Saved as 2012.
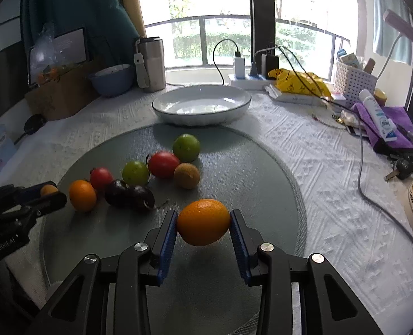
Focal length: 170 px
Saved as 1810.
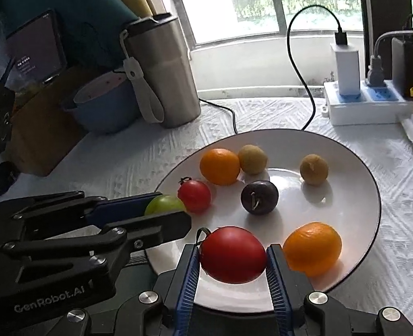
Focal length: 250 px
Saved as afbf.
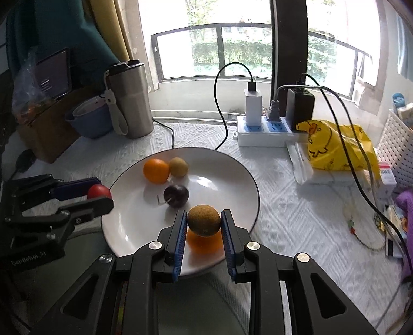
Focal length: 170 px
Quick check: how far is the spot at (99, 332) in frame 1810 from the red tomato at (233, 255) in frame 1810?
2.7 inches.
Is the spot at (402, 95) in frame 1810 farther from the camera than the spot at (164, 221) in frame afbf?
Yes.
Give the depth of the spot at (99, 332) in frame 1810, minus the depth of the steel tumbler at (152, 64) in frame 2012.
-12.6 inches.
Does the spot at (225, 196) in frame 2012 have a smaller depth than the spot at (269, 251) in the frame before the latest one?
No.
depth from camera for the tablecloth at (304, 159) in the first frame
7.8 inches.
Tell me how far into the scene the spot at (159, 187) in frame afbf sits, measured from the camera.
8.5 inches.
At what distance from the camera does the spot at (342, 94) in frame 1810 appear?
9.9 inches.
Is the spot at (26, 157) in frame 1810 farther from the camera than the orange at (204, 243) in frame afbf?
Yes.
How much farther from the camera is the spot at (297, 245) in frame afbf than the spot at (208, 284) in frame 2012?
1.5 inches.
